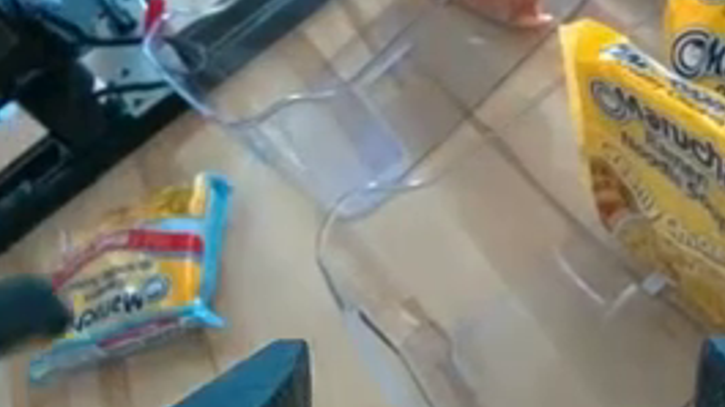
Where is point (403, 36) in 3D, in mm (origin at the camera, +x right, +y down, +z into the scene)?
(32, -120, 649)

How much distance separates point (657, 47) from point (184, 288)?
0.32 metres

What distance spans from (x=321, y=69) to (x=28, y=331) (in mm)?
366

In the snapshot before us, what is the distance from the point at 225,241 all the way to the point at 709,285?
0.34 metres

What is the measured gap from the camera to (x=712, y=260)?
0.34 meters

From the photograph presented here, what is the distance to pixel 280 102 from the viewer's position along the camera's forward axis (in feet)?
2.21

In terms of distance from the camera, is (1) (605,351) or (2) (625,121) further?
(1) (605,351)

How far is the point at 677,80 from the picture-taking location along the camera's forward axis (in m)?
0.34

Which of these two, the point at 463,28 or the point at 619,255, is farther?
the point at 463,28

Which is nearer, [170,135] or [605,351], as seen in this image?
[605,351]

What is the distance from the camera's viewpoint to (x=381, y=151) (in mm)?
585

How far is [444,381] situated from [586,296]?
84mm

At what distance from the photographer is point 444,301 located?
481mm

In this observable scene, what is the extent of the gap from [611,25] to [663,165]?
214mm

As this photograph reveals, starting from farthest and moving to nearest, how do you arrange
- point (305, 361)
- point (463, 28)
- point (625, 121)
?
1. point (463, 28)
2. point (625, 121)
3. point (305, 361)

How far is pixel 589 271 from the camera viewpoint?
0.45 metres

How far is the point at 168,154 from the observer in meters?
0.71

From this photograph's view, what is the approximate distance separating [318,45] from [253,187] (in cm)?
13.8

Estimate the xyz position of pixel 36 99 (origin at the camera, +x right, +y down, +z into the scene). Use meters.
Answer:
(-0.238, -0.076, 0.684)

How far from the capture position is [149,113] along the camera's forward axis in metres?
0.73

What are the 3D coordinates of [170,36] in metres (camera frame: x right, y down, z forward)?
(-0.156, -0.138, 0.763)

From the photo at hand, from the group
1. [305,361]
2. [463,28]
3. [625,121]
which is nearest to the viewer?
[305,361]

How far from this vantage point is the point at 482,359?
1.466 feet
